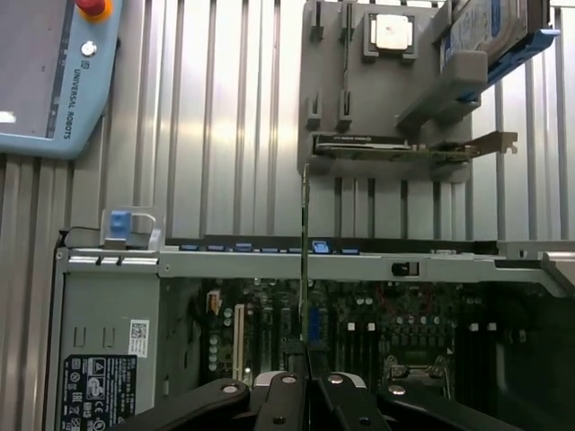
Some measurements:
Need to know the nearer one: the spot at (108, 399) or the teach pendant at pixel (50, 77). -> the spot at (108, 399)
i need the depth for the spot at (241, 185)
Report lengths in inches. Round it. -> roughly 16 in
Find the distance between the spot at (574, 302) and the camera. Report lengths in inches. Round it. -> roughly 11 in
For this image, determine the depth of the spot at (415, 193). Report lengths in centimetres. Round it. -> roughly 43 cm
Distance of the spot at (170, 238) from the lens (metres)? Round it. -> roughly 0.41 m
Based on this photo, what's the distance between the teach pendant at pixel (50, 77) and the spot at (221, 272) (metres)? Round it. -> roughly 0.33 m
